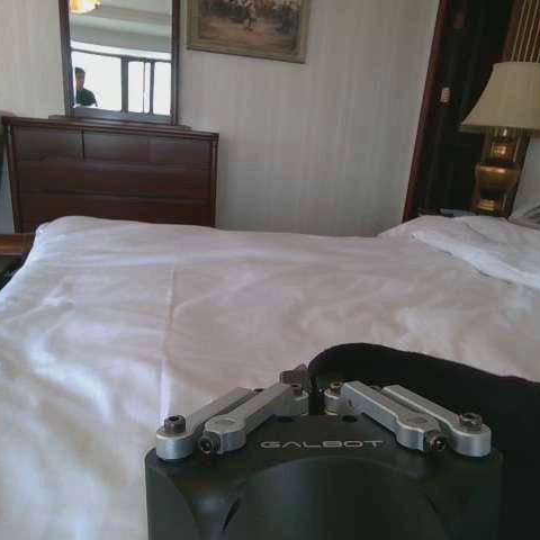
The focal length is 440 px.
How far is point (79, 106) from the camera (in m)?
2.753
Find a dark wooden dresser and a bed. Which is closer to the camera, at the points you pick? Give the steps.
Dark wooden dresser: pixel (114, 174), depth ~ 253.3 cm
Bed: pixel (181, 304), depth ~ 71.8 cm
Depths: 71.8 < 253.3
Closer to the camera: bed
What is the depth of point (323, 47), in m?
3.044
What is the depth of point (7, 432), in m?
0.424
